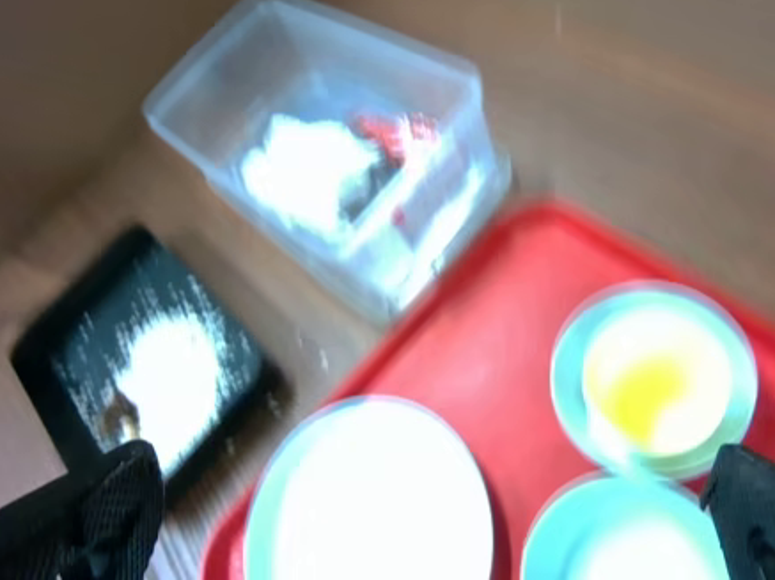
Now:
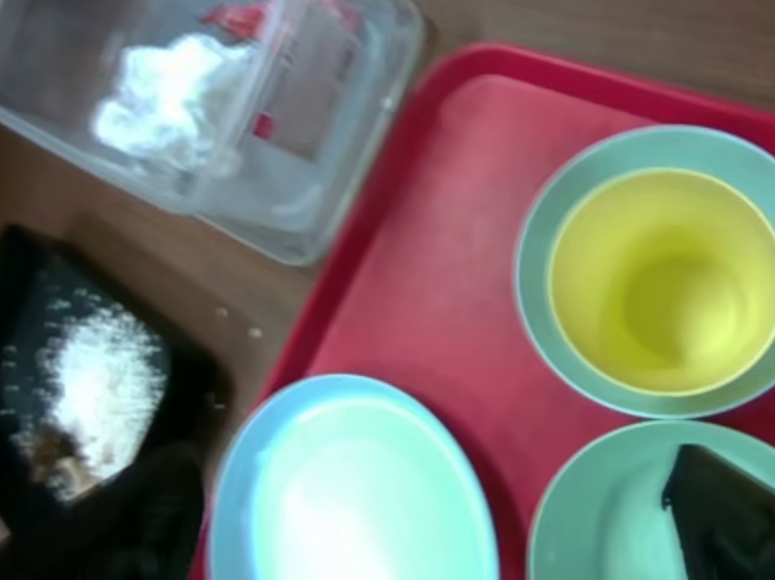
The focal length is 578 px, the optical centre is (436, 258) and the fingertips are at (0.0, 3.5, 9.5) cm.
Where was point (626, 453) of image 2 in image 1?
[596, 503]
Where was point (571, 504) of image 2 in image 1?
[556, 529]
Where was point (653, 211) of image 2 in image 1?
[657, 337]
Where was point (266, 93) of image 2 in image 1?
[409, 197]
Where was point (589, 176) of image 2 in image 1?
[622, 305]
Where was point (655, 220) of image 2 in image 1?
[656, 344]
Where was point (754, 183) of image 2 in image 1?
[721, 339]
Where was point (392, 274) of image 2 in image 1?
[449, 342]
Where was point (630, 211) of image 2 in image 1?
[643, 334]
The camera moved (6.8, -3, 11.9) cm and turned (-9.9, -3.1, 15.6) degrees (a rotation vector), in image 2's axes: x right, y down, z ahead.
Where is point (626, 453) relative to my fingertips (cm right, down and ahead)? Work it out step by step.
Match in image 1: (596, 503)
Lens distortion: small
Without the rotation = (596, 503) rotated by (9.9, 3.1, -15.6) degrees = (667, 343)
Disparity in y = 343 − 453 = -110 px
Pixels from centre = 343 − 258 = 85 px
Depth = (focal length × move down − pixels from centre × move ahead) ÷ disparity = (578 × (-3) − 85 × 11.9) ÷ (-110) = (-1734 − 1011.5) ÷ (-110) = -2745.5 ÷ (-110) = 25.0 cm
Right of the camera = (x − centre x) × depth ÷ focal length = (626 − 436) × 25.0 ÷ 578 = 8.2 cm
Down from the camera = (y − centre y) × depth ÷ focal length = (453 − 258) × 25.0 ÷ 578 = 8.4 cm
From the fingertips = (right, down, depth) − fingertips = (8.2, 8.4, 25.0) − (0.0, 3.5, 9.5) = (8.2, 4.9, 15.5) cm
Between the fingers? no
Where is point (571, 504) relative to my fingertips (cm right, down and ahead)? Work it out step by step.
Match in image 1: (556, 529)
Lens distortion: small
Without the rotation = (556, 529) rotated by (9.9, 3.1, -15.6) degrees = (634, 376)
Disparity in y = 376 − 504 = -128 px
Pixels from centre = 376 − 258 = 118 px
Depth = (focal length × move down − pixels from centre × move ahead) ÷ disparity = (578 × (-3) − 118 × 11.9) ÷ (-128) = (-1734 − 1404.2) ÷ (-128) = -3138.2 ÷ (-128) = 24.5 cm
Right of the camera = (x − centre x) × depth ÷ focal length = (571 − 436) × 24.5 ÷ 578 = 5.7 cm
Down from the camera = (y − centre y) × depth ÷ focal length = (504 − 258) × 24.5 ÷ 578 = 10.4 cm
From the fingertips = (right, down, depth) − fingertips = (5.7, 10.4, 24.5) − (0.0, 3.5, 9.5) = (5.7, 6.9, 15.0) cm
Between the fingers? no
